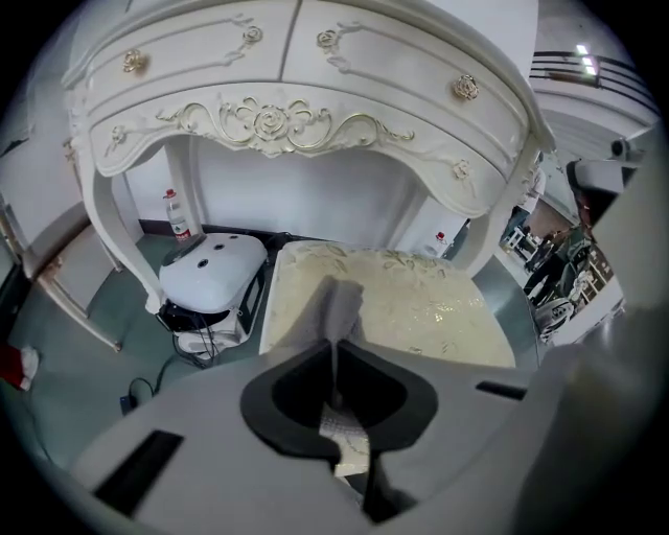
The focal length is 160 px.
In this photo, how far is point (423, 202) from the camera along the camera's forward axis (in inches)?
21.97

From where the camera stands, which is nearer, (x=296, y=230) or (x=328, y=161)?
(x=328, y=161)

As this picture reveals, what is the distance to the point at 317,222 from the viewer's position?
0.716 metres

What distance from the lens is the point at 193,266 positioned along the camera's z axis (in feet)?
1.079

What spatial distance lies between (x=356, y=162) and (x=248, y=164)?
420 millimetres

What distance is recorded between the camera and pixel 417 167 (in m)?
0.176

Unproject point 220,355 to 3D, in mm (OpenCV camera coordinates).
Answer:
(-321, 258, 353)

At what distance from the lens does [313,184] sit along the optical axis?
0.590 m

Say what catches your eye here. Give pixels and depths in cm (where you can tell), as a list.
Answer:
- white rounded appliance [214,266]: 34.0 cm
- white carved dressing table [304,95]
- grey cloth [340,304]: 10.9 cm

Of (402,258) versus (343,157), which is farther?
(343,157)

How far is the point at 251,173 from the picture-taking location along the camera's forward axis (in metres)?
0.536

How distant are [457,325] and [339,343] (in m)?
0.166

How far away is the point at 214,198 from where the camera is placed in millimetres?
585

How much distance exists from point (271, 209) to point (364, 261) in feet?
2.002

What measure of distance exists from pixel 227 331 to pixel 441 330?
0.445m

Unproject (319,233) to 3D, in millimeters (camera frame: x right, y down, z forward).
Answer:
(-70, -155, 762)

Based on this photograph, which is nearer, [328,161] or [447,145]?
[447,145]

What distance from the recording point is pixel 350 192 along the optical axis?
62.1 centimetres
